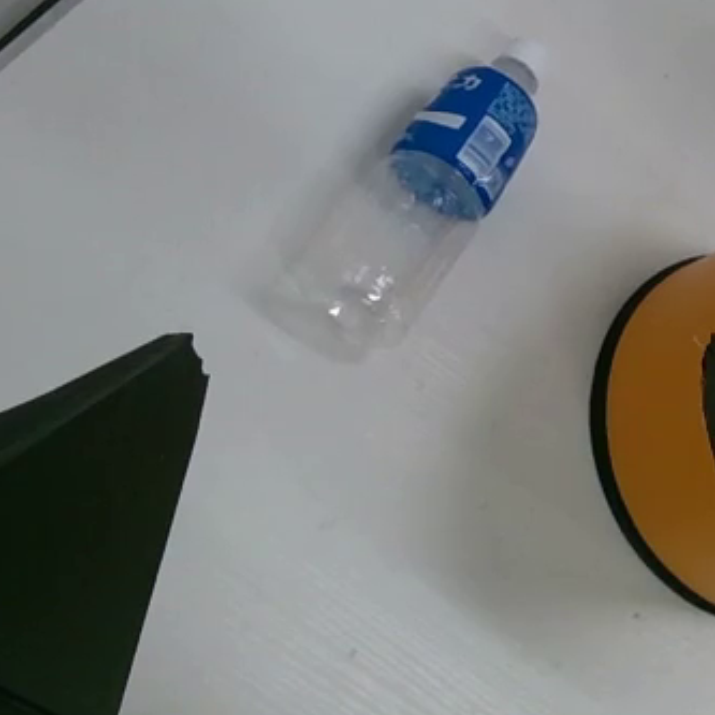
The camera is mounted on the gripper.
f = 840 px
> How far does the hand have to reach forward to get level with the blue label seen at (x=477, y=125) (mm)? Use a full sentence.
Counting only the direction the gripper points, the blue label seen at (x=477, y=125) is ahead of the jaw tips by 266 millimetres.
